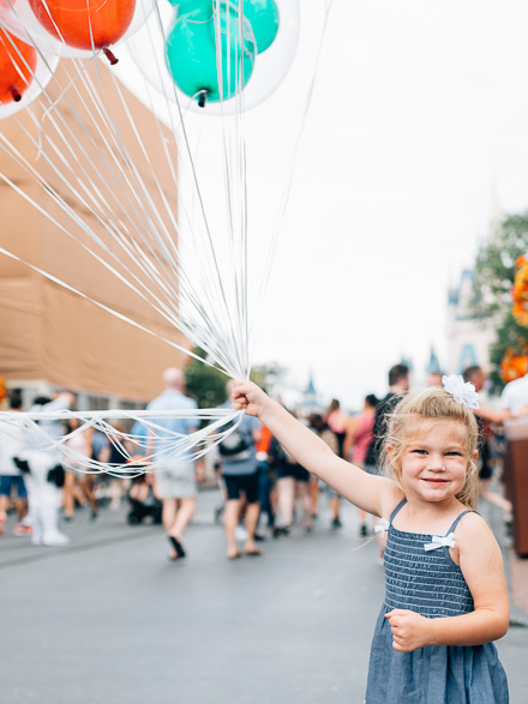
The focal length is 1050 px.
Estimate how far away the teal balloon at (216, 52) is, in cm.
349.2
